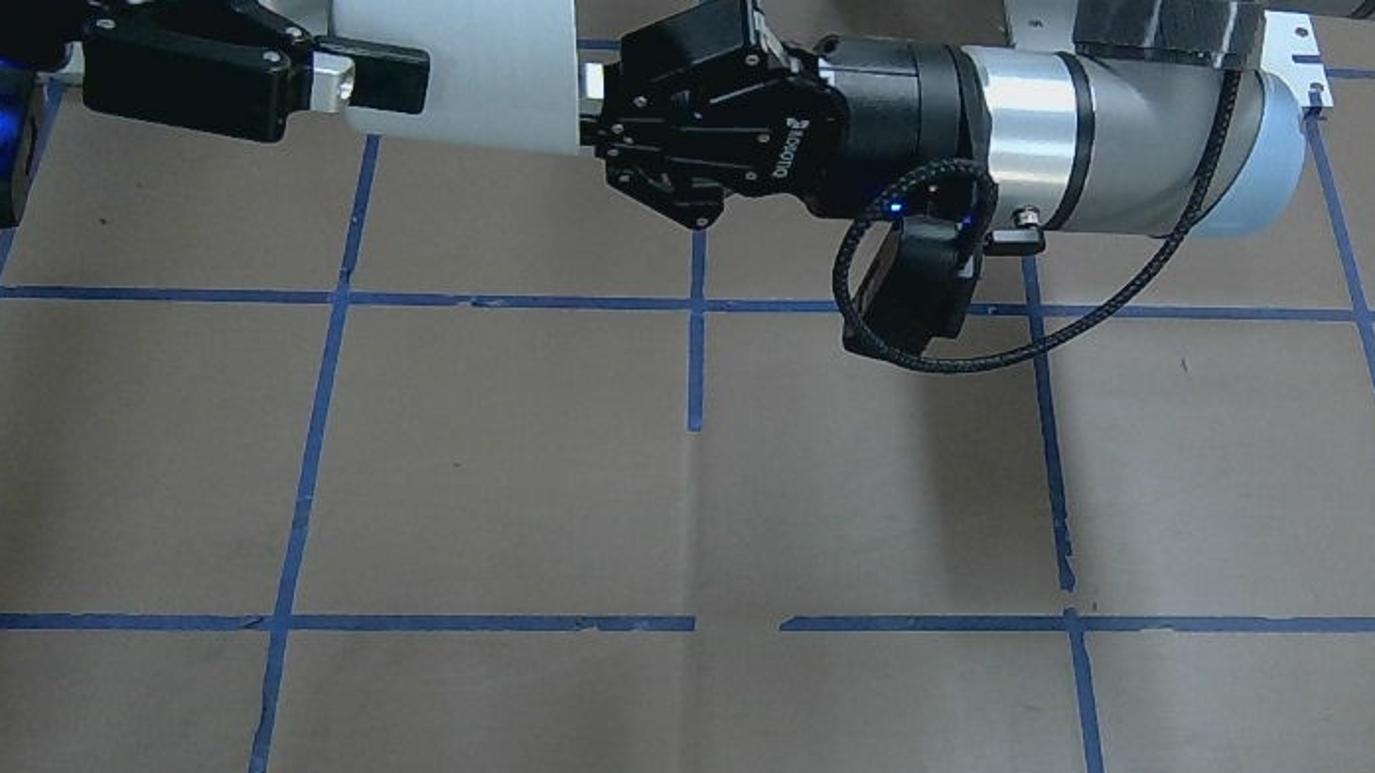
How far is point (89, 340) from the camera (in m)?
0.94
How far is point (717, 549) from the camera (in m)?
0.88
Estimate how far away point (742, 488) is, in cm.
90.0
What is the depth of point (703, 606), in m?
0.86
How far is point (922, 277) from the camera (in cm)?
51.6
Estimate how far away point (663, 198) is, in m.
0.59
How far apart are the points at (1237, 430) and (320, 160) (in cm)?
69.1
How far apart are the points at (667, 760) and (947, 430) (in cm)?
29.0
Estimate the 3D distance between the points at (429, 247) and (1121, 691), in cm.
56.6
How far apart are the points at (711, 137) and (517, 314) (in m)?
0.44
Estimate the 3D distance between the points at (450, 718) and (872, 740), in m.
0.25
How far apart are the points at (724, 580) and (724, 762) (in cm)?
11.7
